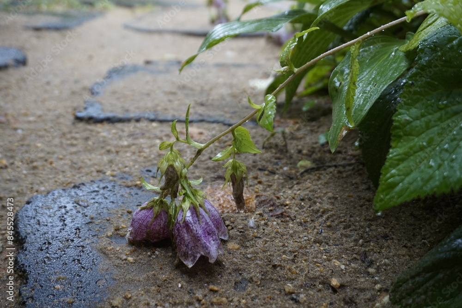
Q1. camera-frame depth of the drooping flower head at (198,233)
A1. 39.8cm

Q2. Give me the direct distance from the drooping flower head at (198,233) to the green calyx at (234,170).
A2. 5.4cm

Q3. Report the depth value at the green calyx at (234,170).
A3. 41.8cm

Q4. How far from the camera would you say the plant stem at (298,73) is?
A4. 41.4cm

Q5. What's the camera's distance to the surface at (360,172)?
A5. 51.2cm

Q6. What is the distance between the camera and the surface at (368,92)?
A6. 41.5cm

